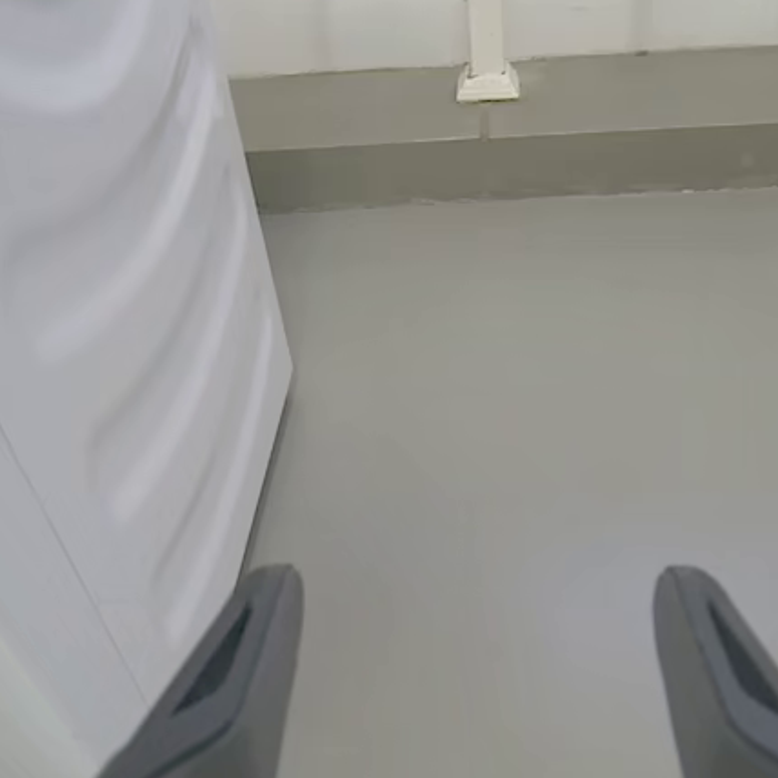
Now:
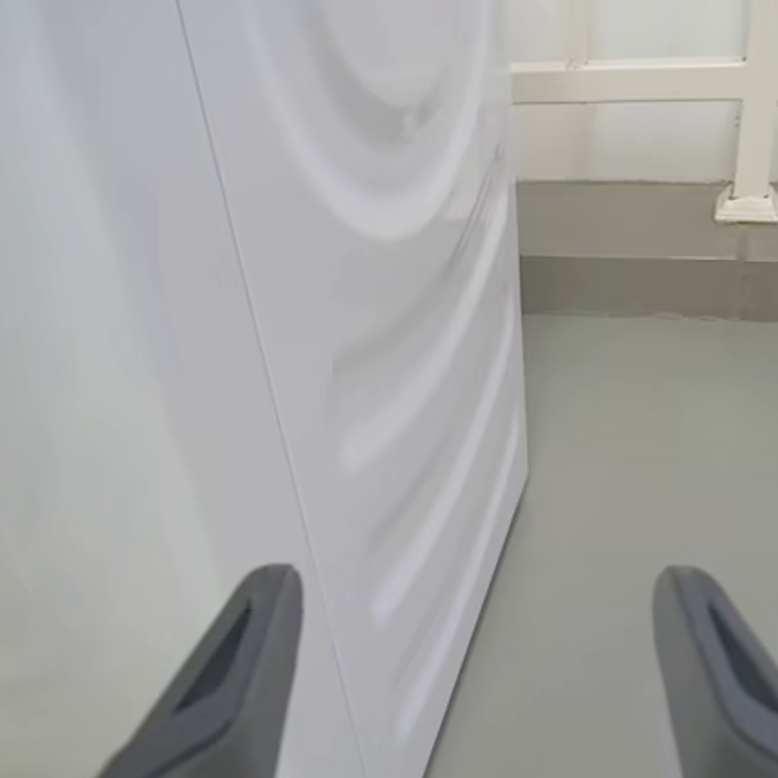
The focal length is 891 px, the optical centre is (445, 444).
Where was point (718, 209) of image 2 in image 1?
[460, 90]
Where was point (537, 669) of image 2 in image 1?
[317, 556]
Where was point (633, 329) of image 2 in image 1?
[392, 218]
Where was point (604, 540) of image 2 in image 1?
[375, 424]
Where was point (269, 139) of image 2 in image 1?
out of view
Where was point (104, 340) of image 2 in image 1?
out of view
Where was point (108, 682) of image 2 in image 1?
out of view
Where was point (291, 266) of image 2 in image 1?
out of view
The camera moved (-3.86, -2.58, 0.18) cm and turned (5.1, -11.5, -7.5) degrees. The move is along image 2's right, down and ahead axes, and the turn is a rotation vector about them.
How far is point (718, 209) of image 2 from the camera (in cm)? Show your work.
In image 1: (460, 90)
Lens distortion: small
Without the rotation = (460, 90) rotated by (-5.1, 11.5, 7.5) degrees = (680, 187)
Disparity in x = 680 - 718 = -38 px
Pixels from centre = 680 - 445 = 235 px
Depth = (focal length * move right - pixels from centre * move ahead) / disparity = (891 * (-3.86) - 235 * 0.18) / (-38) = (-3439.26 - 42.3) / (-38) = -3481.56 / (-38) = 91.6 cm
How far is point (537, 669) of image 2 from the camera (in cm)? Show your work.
In image 1: (317, 556)
Lens distortion: small
Without the rotation = (317, 556) rotated by (-5.1, 11.5, 7.5) degrees = (477, 630)
Disparity in x = 477 - 537 = -60 px
Pixels from centre = 477 - 445 = 32 px
Depth = (focal length * move right - pixels from centre * move ahead) / disparity = (891 * (-3.86) - 32 * 0.18) / (-60) = (-3439.26 - 5.76) / (-60) = -3445.02 / (-60) = 57.4 cm
